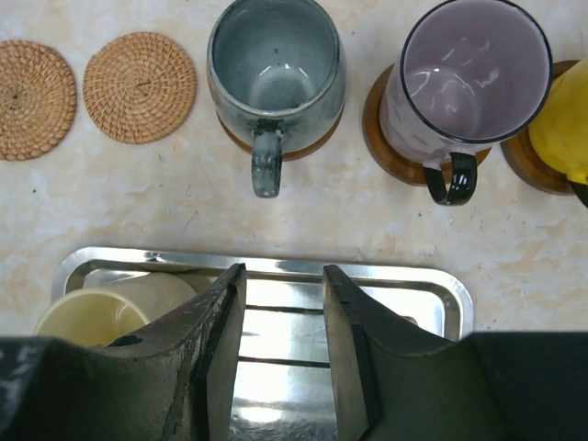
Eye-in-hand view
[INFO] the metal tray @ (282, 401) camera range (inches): 12
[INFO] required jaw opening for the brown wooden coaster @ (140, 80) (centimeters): 10
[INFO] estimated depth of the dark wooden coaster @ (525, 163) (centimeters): 29
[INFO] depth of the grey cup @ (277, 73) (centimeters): 29
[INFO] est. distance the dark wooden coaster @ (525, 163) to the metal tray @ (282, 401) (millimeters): 280
